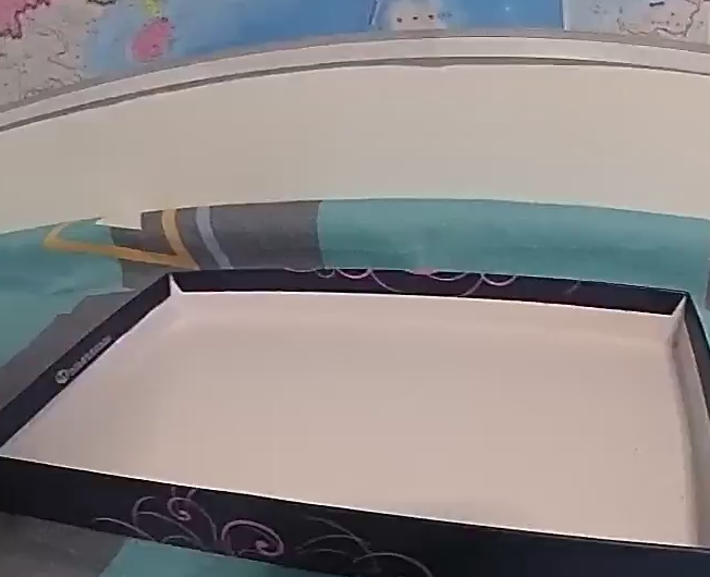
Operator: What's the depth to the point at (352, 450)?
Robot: 26.2 centimeters
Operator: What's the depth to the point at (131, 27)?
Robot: 44.9 centimeters
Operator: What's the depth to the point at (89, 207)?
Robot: 51.6 centimeters
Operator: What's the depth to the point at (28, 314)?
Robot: 47.0 centimeters
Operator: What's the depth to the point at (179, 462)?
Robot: 26.7 centimeters
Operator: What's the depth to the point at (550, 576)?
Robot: 17.5 centimeters
